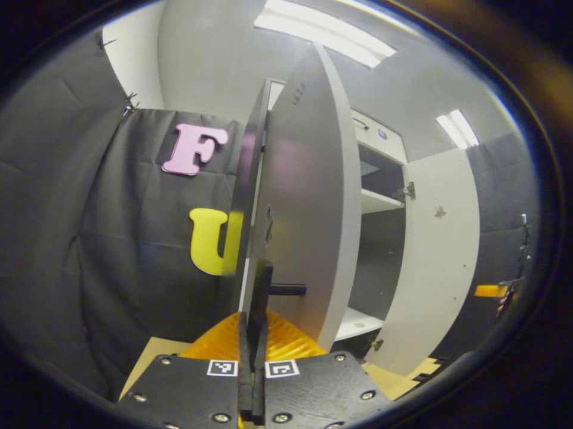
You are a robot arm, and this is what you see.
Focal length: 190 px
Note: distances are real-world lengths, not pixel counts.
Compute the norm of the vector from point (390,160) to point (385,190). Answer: 13.4 cm
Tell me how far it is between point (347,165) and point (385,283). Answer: Best guess: 62.2 cm.
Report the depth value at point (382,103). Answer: About 133.9 cm from the camera.
